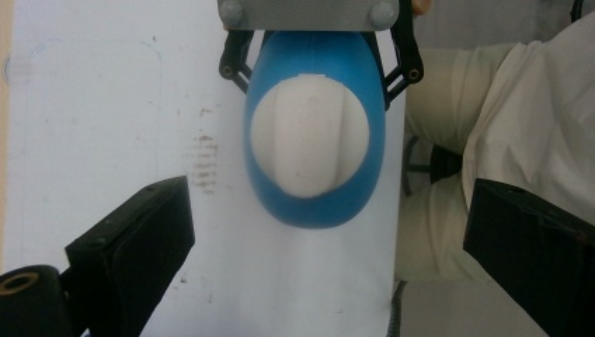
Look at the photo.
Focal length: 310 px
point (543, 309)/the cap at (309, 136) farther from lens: the cap at (309, 136)
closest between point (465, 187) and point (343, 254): point (343, 254)
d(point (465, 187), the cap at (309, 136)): 46 cm
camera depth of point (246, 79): 18 cm
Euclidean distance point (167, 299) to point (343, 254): 22 cm
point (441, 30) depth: 100 cm
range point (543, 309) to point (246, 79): 16 cm
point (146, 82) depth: 38 cm
